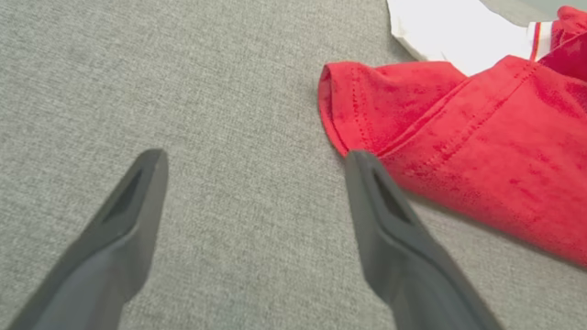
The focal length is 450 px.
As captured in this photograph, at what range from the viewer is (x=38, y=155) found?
0.468ft

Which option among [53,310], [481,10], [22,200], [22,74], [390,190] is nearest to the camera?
[53,310]

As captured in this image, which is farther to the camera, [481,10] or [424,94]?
[481,10]

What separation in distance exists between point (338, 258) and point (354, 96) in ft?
0.240

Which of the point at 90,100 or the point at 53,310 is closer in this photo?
the point at 53,310

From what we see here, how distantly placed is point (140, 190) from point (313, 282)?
0.091 m

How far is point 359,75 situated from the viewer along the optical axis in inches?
8.01

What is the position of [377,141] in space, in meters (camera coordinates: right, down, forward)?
(0.035, -0.010, 0.197)

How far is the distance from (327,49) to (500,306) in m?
0.141

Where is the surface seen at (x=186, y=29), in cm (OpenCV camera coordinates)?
(-5.0, -6.4, 20.3)

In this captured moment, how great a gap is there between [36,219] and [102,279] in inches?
3.12

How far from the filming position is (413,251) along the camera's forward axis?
0.260ft

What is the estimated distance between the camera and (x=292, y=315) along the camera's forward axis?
0.153m

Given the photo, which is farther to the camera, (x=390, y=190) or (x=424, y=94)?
(x=424, y=94)

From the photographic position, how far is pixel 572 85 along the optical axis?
233 millimetres

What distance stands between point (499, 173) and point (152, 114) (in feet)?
0.479

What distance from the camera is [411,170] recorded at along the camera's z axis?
7.36 inches

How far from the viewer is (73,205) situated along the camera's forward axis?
0.140 m

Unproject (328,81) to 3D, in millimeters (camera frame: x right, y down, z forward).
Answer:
(16, -38, 204)

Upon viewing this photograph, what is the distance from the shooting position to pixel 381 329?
164 millimetres

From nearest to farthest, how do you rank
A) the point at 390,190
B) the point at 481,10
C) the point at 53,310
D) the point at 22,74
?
the point at 53,310 → the point at 390,190 → the point at 22,74 → the point at 481,10

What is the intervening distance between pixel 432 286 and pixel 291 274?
91 millimetres

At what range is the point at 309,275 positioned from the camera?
0.532ft
